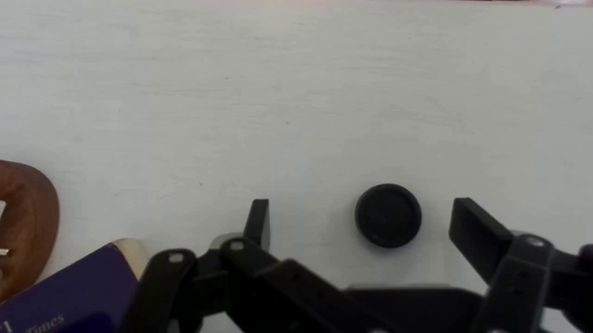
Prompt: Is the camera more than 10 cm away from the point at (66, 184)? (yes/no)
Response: Yes.

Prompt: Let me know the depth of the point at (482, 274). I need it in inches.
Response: 5.3

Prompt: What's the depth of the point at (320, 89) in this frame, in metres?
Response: 0.178

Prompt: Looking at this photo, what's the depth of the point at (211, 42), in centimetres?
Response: 17.9

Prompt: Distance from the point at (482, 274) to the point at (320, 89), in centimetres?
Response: 11.2

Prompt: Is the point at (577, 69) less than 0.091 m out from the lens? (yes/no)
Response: No.

